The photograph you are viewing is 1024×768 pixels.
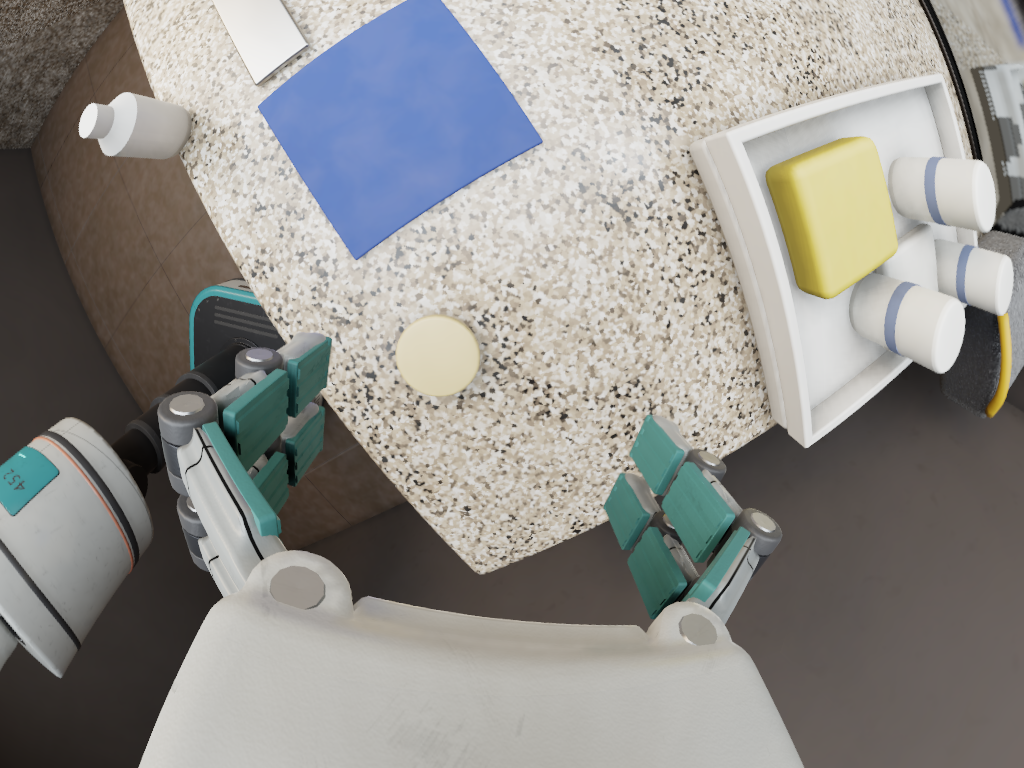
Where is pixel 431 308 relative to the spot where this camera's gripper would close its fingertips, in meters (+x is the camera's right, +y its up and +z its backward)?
(-0.055, 0.081, -0.175)

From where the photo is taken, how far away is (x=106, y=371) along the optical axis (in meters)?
1.08

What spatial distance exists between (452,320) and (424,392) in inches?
2.69

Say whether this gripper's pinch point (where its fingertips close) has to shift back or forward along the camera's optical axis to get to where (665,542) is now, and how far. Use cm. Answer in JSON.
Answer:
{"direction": "back", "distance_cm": 2.7}

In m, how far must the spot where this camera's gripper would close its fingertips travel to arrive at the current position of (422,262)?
0.21

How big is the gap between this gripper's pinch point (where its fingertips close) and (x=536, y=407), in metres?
0.22

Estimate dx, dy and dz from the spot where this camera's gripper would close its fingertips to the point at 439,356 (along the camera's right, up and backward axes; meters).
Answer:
(-0.048, 0.041, -0.178)

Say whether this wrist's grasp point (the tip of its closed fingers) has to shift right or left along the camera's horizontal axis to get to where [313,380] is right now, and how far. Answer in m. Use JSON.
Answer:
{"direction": "left", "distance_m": 0.053}

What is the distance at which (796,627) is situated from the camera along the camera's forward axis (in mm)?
435

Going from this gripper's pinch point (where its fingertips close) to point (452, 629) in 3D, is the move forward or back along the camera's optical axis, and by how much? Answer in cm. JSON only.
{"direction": "back", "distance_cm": 10.0}

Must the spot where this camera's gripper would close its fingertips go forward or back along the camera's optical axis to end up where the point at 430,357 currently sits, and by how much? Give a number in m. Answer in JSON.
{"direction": "forward", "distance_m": 0.178}

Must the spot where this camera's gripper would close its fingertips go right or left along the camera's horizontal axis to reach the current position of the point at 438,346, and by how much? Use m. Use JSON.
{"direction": "left", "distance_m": 0.049}

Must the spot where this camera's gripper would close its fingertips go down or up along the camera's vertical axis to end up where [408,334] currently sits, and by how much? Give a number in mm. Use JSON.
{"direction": "up", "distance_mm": 59}

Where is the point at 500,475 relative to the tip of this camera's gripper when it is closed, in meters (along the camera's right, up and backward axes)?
(0.000, -0.073, -0.243)

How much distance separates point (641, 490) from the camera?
0.482 ft

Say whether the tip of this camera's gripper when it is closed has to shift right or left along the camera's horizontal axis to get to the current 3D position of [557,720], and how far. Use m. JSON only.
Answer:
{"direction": "right", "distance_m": 0.017}

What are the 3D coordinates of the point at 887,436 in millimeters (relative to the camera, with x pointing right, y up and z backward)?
(805, -113, -575)

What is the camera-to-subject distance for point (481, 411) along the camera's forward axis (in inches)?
14.24

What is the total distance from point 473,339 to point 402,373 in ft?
0.22

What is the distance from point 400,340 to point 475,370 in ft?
0.22
